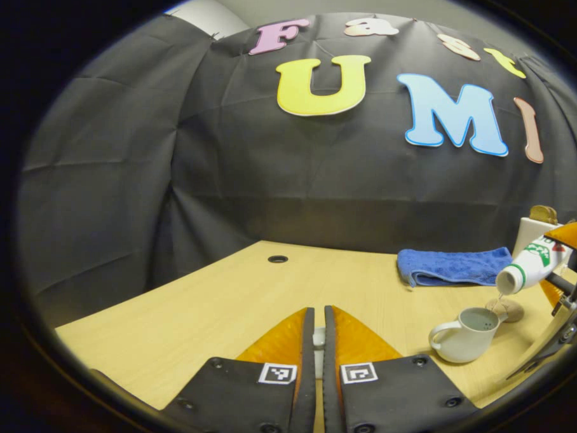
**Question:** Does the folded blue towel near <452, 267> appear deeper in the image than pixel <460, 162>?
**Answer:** no

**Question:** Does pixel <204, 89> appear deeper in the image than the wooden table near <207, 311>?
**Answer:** yes

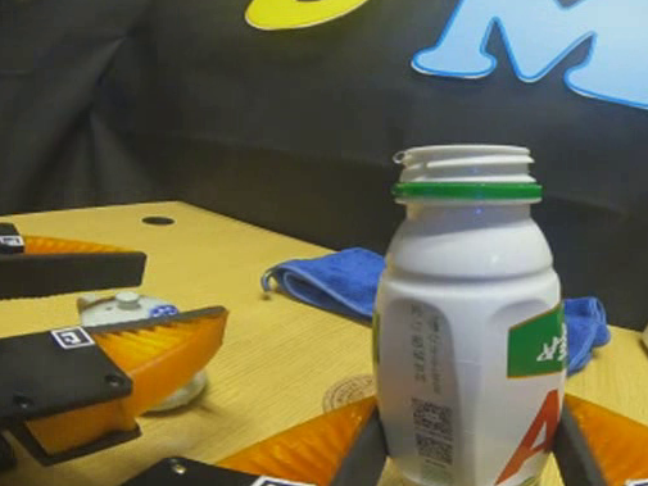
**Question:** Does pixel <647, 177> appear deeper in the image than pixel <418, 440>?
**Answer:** yes

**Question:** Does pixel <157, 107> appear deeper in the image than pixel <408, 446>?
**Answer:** yes

